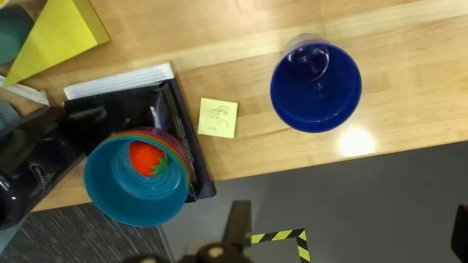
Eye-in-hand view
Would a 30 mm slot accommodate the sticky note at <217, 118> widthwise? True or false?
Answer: False
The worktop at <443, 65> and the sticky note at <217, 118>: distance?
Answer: 314 mm
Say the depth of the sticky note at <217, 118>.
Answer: 518 mm
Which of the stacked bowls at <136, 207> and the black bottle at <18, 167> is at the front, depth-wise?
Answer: The black bottle
